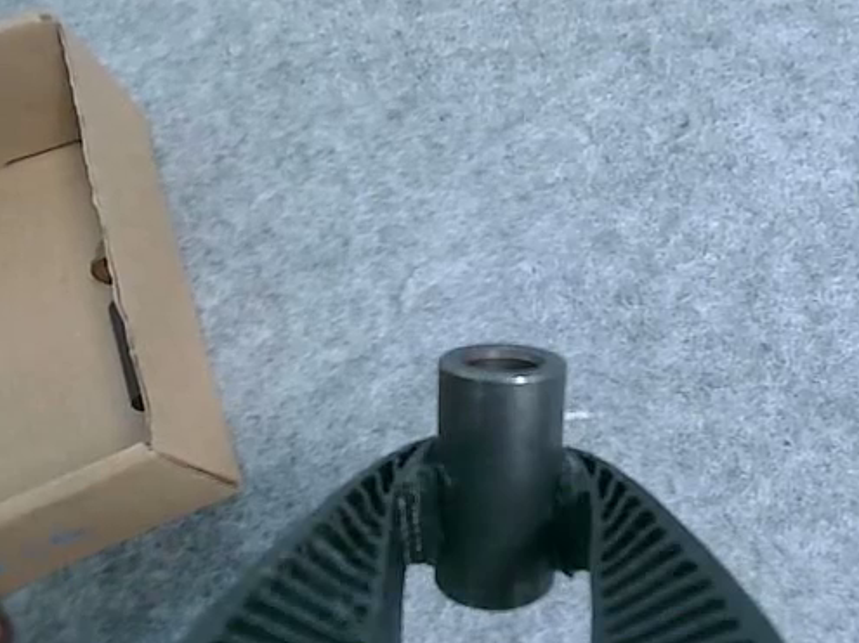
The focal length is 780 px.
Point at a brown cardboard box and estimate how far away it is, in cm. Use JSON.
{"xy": [40, 501], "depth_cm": 18.5}
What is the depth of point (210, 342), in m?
0.251
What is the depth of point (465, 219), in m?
0.259
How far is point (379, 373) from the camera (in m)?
0.243
